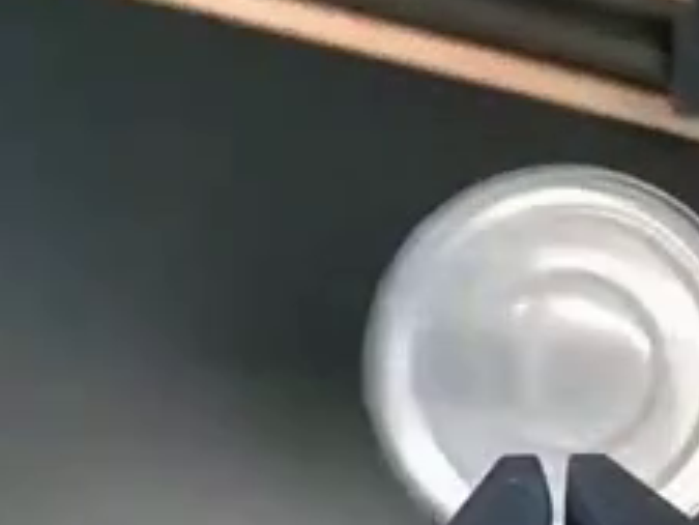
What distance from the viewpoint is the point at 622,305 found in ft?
0.764

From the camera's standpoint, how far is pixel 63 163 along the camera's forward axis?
258mm

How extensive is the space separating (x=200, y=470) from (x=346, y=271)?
6.1cm

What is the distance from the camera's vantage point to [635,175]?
0.248 m

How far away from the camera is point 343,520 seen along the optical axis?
0.250 metres

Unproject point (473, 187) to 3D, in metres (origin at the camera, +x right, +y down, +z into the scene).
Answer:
(0.031, -0.018, 0.250)

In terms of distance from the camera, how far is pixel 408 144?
9.95 inches

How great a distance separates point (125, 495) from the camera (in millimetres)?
254

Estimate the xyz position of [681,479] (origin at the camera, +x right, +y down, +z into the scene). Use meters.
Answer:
(0.079, 0.051, 0.227)

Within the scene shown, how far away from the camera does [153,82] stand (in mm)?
257

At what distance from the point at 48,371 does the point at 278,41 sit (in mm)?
98

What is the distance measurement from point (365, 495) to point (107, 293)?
80 mm

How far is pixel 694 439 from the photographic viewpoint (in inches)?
8.95

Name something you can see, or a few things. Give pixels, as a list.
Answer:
- plain silver tin [566, 343]

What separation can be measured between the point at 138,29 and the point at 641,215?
0.424 feet
